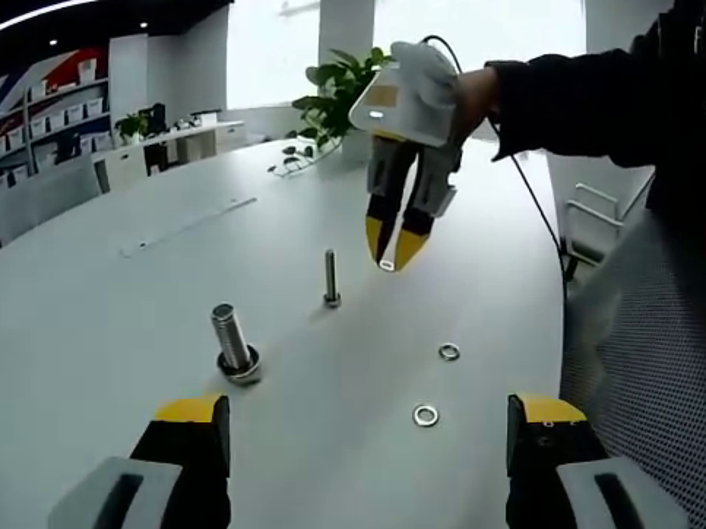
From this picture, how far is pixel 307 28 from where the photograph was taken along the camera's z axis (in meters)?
2.616

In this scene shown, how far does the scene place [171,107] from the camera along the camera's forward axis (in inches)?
163.82

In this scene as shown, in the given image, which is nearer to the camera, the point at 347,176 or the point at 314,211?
the point at 314,211

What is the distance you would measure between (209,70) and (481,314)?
4.889 metres

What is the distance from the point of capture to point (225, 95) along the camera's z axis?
3.567 meters

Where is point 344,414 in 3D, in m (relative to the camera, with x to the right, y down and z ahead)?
(-0.007, 0.108, 0.205)

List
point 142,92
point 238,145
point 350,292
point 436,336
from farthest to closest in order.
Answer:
1. point 142,92
2. point 238,145
3. point 350,292
4. point 436,336

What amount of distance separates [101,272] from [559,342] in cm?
60.8

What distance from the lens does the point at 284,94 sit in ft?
10.302

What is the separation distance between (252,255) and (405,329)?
235 mm

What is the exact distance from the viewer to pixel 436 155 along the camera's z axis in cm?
24.0

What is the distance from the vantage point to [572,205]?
1.111m

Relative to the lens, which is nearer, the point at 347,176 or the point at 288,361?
the point at 288,361

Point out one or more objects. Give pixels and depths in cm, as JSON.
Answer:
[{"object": "loose washers", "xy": [448, 351], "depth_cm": 26.0}, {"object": "large bolt", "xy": [228, 338], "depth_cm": 20.4}, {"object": "small bolt", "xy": [331, 278], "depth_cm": 29.9}]

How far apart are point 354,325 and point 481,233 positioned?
0.313 m

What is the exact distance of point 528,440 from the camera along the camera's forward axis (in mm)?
73

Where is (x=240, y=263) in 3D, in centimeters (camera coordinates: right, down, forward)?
(-14.7, -0.1, 38.6)

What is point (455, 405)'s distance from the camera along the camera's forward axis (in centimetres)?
21.1
